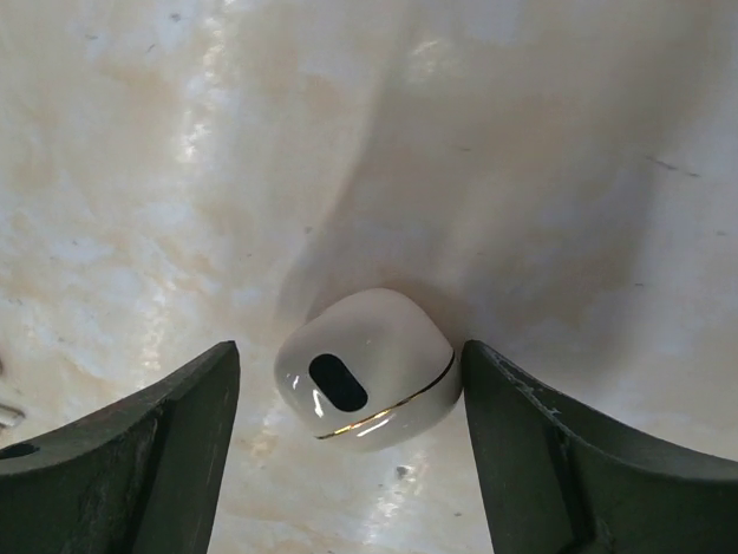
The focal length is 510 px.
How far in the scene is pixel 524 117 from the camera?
0.392 ft

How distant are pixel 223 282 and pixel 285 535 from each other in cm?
12.1

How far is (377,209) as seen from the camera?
14.1 centimetres

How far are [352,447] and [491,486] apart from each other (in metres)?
0.043

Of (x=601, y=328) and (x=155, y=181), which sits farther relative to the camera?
(x=155, y=181)

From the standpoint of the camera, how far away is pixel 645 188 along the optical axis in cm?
11.9

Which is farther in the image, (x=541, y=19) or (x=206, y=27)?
(x=206, y=27)

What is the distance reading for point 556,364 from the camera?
0.475 feet

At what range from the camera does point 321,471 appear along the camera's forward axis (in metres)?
0.194

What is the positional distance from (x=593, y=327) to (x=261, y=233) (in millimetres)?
98

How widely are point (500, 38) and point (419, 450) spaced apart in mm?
128

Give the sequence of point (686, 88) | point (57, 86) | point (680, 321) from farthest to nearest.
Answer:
1. point (57, 86)
2. point (680, 321)
3. point (686, 88)

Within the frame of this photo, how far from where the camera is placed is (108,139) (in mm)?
158

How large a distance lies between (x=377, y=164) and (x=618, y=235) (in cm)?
6.3

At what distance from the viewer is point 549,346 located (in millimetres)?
143

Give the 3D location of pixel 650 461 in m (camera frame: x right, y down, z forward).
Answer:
(0.036, 0.024, 0.066)

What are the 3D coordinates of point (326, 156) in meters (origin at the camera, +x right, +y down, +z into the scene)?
(-0.012, -0.033, 0.138)

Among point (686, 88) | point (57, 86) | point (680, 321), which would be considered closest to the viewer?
point (686, 88)

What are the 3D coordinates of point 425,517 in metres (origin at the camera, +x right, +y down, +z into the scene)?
(0.021, 0.089, 0.188)

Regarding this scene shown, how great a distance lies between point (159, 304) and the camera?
18.1 centimetres

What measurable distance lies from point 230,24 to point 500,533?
0.453 feet

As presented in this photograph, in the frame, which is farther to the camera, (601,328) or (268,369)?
(268,369)

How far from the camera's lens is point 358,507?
7.73 inches
